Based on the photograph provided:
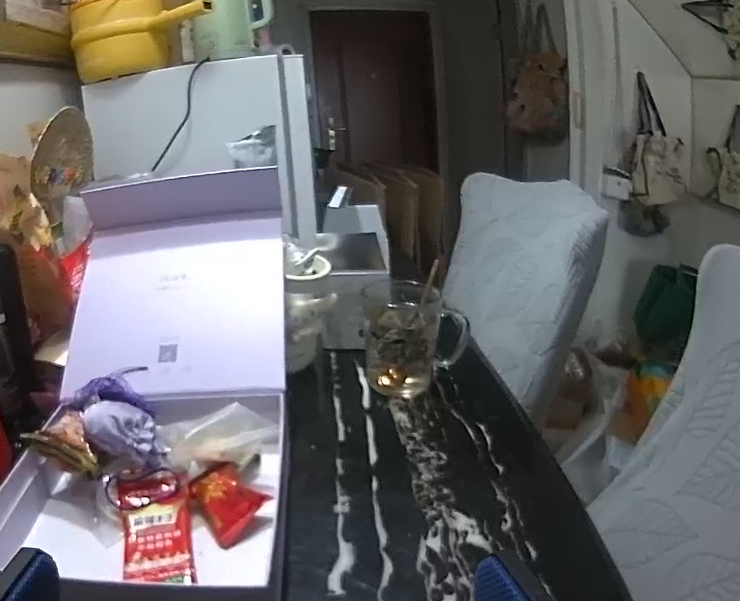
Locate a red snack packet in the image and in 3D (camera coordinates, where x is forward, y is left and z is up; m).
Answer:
(157, 534), at (0.321, 0.150, -0.166)

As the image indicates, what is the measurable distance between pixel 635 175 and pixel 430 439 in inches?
71.72

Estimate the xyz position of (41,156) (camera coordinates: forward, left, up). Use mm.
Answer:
(642, 469, 240)

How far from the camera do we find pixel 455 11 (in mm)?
3306

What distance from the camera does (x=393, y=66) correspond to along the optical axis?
12.244 ft

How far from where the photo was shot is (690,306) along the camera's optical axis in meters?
1.77

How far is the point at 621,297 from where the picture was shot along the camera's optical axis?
6.874 ft

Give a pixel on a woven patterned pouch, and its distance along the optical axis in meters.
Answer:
(65,441), 0.353 meters

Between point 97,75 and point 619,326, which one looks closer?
point 97,75

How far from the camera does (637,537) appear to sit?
51.4 centimetres

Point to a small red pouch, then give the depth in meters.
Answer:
[228,500], 0.353 meters

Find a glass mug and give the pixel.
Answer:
(405,341)

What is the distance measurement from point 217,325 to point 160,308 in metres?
0.07

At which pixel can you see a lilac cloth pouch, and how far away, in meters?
(123, 429), 0.358 meters

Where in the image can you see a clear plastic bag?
(220, 433)

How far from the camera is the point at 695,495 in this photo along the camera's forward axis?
0.47 meters

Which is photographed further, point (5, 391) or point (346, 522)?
point (5, 391)

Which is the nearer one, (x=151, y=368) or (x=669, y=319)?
(x=151, y=368)

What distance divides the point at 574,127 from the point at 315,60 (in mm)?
2420

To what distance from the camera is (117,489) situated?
0.35 meters

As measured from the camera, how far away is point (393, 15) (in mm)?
3589

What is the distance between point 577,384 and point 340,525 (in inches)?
61.19

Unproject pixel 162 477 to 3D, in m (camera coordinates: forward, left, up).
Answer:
(0.370, 0.164, -0.139)
